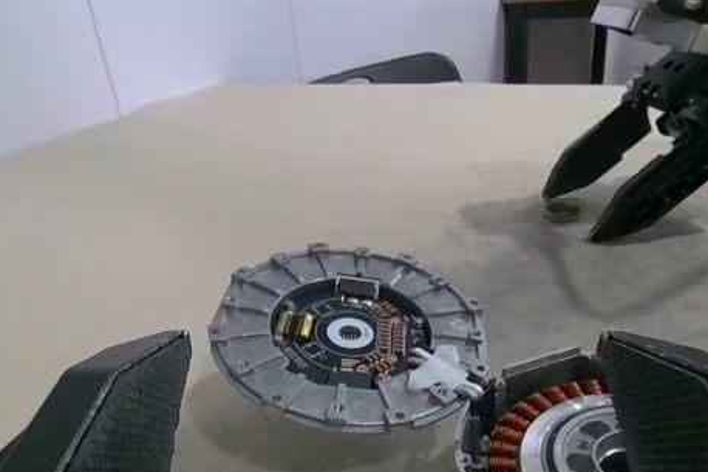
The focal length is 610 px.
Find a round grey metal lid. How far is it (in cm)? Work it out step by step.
Pixel: (322, 331)
Endpoints: (213, 319), (487, 358)
Span in pixels = sqrt((487 - 213)^2 + (358 - 319)^2) = 277 px
True span: about 8.5 cm
Depth = focal length * true span / span in pixels = 610 * 8.5 / 277 = 18.7 cm
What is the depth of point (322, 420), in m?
0.161
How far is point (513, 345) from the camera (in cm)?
24.6
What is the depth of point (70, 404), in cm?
7.0
